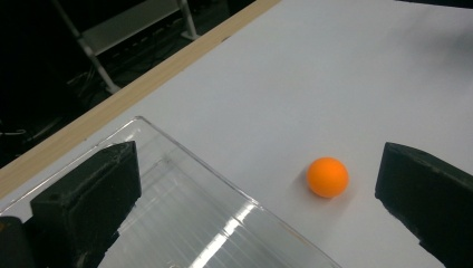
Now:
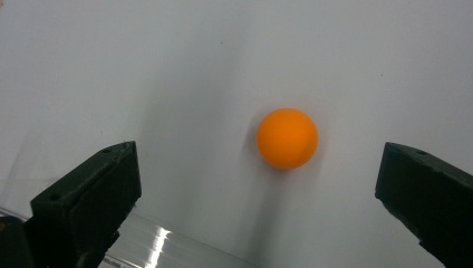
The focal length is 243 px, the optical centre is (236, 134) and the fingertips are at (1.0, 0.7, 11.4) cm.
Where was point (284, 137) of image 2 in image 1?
[325, 171]
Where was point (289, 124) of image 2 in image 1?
[330, 165]
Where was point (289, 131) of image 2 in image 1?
[330, 168]
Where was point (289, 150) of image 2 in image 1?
[327, 179]
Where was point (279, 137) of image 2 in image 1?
[322, 170]
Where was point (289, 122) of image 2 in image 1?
[330, 164]
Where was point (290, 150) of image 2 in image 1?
[328, 179]
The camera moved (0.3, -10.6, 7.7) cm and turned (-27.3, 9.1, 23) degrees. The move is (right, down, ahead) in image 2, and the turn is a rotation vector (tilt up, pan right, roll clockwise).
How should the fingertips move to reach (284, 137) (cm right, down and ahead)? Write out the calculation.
Match in image 1: (325, 171)
Lens distortion: small
With the camera's turn undone = (325, 171) rotated by (27.3, -9.1, -23) degrees = (272, 24)
Disparity in y = 24 − 137 = -113 px
Pixels from centre = 24 − 134 = -110 px
Depth = (focal length × move down − pixels from centre × move ahead) ÷ disparity = (243 × (-10.6) − (-110) × 7.7) ÷ (-113) = (-2575.8 − (-847)) ÷ (-113) = -1728.8 ÷ (-113) = 15.3 cm
Right of the camera = (x − centre x) × depth ÷ focal length = (284 − 236) × 15.3 ÷ 243 = 3.0 cm
Down from the camera = (y − centre y) × depth ÷ focal length = (137 − 134) × 15.3 ÷ 243 = 0.2 cm
From the fingertips = (right, down, depth) − fingertips = (3.0, 0.2, 15.3) − (1.0, 0.7, 11.4) = (2.0, -0.5, 3.9) cm
Would the fingertips close on that exact spot? no
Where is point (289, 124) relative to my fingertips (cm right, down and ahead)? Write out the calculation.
Match in image 1: (330, 165)
Lens distortion: small
With the camera's turn undone = (330, 165) rotated by (27.3, -9.1, -23) degrees = (275, 15)
Disparity in y = 15 − 124 = -109 px
Pixels from centre = 15 − 134 = -119 px
Depth = (focal length × move down − pixels from centre × move ahead) ÷ disparity = (243 × (-10.6) − (-119) × 7.7) ÷ (-109) = (-2575.8 − (-916.3)) ÷ (-109) = -1659.5 ÷ (-109) = 15.2 cm
Right of the camera = (x − centre x) × depth ÷ focal length = (289 − 236) × 15.2 ÷ 243 = 3.3 cm
Down from the camera = (y − centre y) × depth ÷ focal length = (124 − 134) × 15.2 ÷ 243 = -0.6 cm
From the fingertips = (right, down, depth) − fingertips = (3.3, -0.6, 15.2) − (1.0, 0.7, 11.4) = (2.3, -1.3, 3.8) cm
Would the fingertips close on that exact spot? no
